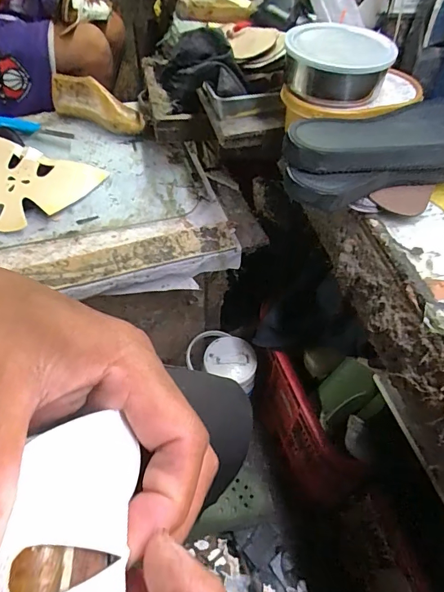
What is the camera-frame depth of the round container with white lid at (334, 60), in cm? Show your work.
Edges: (285, 55), (398, 55)
Actual size across the view ≈ 14.8 cm
Size in the image = 398 − 285 = 113 px
Focal length ≈ 410 px
Depth = focal length × actual size ÷ size in the image = 410 × 14.8 ÷ 113 = 53.7 cm
